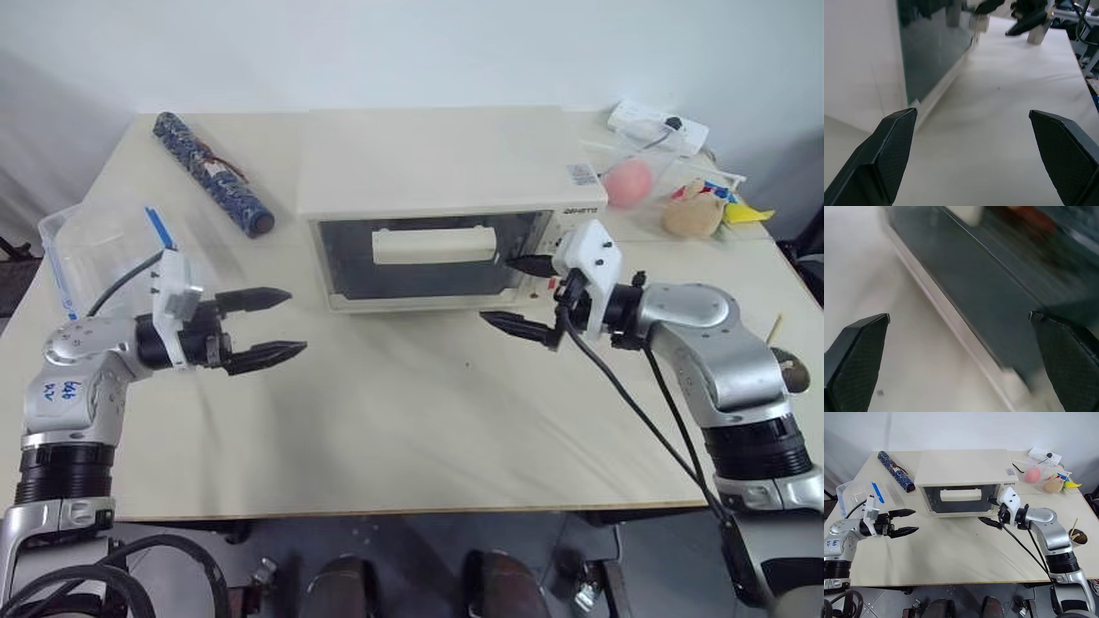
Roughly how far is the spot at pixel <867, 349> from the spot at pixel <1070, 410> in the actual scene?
75 mm
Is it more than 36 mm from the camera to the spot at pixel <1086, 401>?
yes
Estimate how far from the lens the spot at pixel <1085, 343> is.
68 mm
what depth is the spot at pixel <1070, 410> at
74 mm
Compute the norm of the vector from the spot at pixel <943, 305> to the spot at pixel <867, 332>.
110 mm
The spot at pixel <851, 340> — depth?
67 mm
